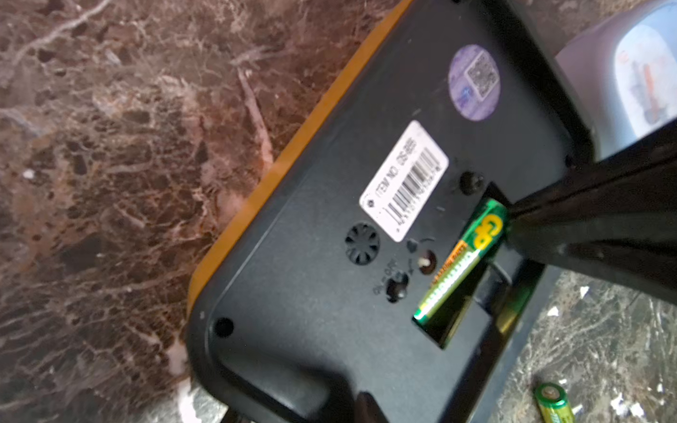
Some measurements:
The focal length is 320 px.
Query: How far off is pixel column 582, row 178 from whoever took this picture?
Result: ~10.4 cm
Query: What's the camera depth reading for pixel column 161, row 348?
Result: ~10.1 cm
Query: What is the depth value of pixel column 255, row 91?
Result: ~11.7 cm
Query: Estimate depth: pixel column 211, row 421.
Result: ~10.8 cm
